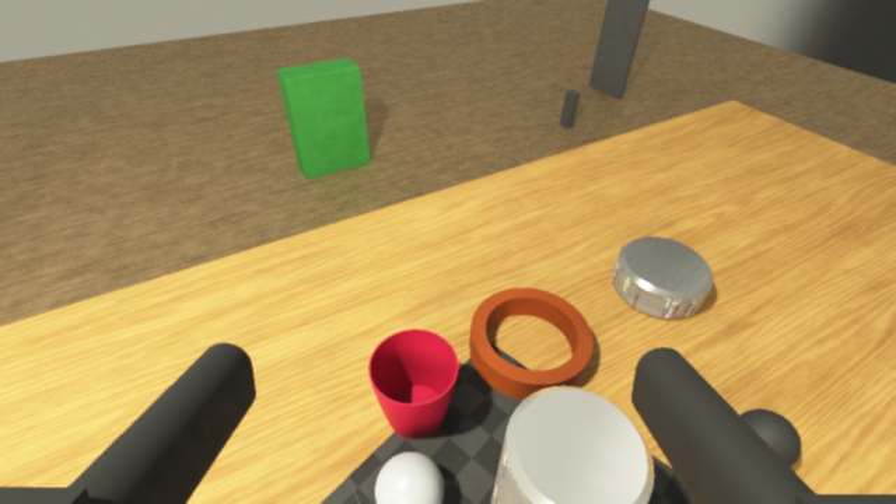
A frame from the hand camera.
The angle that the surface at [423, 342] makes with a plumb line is 6°.
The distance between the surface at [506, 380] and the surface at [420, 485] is 107 mm.
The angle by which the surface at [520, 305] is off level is 90°.
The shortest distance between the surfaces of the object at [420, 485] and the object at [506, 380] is 83 mm.
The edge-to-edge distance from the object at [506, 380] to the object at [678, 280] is 63 mm.
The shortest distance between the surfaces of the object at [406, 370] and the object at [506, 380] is 34 mm.
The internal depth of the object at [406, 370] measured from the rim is 59 mm.
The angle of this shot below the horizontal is 42°.
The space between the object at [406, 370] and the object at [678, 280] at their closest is 195 mm.
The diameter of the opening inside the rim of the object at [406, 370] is 58 mm.
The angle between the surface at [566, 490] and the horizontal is 0°.
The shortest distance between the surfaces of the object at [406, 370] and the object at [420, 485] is 17 mm.
